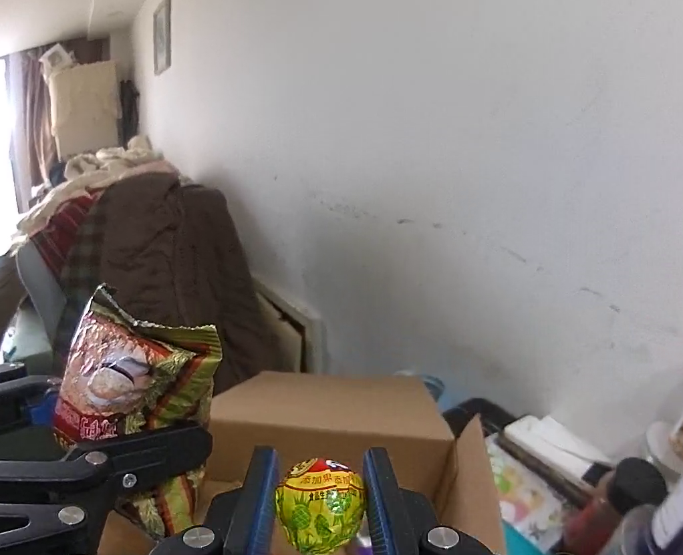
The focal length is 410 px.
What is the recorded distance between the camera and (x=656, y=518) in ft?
0.56

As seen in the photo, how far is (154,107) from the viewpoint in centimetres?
195.5

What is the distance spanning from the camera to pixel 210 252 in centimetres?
81.7

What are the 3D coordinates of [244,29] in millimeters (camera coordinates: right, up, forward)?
(-239, 670, 927)

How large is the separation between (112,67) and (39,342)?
2074 mm

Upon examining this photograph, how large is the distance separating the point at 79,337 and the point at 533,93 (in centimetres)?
47.3

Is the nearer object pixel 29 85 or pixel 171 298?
pixel 171 298

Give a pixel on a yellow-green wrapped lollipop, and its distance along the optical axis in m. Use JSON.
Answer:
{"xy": [320, 505], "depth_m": 0.093}

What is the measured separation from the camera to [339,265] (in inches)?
31.28

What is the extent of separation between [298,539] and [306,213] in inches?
31.48

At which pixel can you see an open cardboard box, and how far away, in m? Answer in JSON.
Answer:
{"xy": [330, 415], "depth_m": 0.356}

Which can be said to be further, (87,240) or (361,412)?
(87,240)

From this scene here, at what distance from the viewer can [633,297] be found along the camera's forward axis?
345 millimetres

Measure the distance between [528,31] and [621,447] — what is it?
18.95 inches

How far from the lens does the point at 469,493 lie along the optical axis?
246 millimetres

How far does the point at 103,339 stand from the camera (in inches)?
4.85

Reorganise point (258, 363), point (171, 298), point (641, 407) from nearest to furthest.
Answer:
point (641, 407) → point (171, 298) → point (258, 363)

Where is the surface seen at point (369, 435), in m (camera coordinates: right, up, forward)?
(0.023, -0.125, 0.312)

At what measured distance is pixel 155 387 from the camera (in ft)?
0.38
